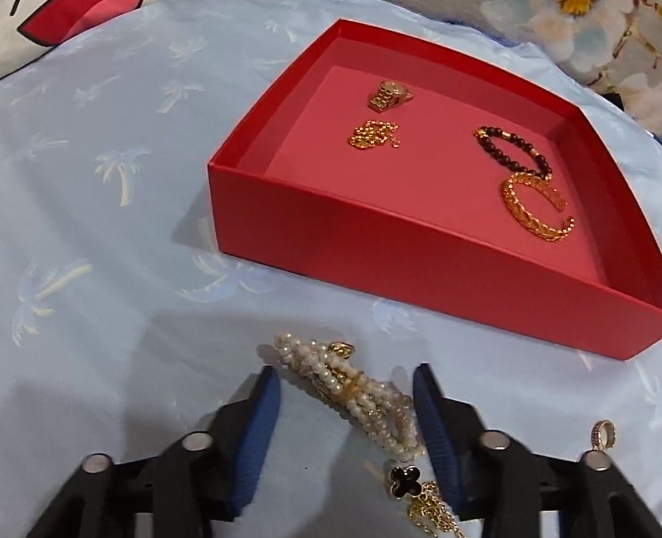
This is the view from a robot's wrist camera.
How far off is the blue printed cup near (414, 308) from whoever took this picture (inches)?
no blue printed cup visible

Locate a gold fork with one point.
gold fork not found

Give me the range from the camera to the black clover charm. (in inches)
approx. 4.3 inches

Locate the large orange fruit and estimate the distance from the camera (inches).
large orange fruit not found

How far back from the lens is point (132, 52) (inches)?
approx. 10.7 inches

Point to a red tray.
(401, 263)

